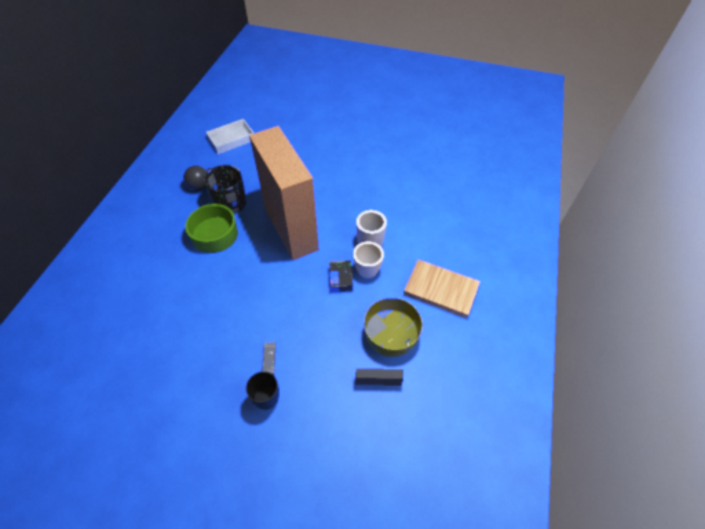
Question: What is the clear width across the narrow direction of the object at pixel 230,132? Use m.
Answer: 0.060

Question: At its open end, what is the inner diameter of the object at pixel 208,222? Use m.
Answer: 0.093

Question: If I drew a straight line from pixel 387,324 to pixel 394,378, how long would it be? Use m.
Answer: 0.117

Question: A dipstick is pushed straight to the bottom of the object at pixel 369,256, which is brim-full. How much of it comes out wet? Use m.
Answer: 0.056

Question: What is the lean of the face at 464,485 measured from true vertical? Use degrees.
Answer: 90

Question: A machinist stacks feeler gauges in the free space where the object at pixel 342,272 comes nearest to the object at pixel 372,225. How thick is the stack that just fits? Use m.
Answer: 0.044

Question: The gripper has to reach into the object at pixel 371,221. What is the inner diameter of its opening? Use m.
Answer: 0.050

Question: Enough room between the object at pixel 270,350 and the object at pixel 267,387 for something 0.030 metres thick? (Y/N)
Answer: N

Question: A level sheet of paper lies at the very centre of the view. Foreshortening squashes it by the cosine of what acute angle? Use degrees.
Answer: 35

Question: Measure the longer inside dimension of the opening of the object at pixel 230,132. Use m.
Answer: 0.096

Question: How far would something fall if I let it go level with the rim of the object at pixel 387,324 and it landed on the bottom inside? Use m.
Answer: 0.038

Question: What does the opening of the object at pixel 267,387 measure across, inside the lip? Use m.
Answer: 0.049

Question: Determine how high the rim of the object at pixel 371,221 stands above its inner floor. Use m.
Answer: 0.069

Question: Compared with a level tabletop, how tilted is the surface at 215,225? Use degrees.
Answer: 1

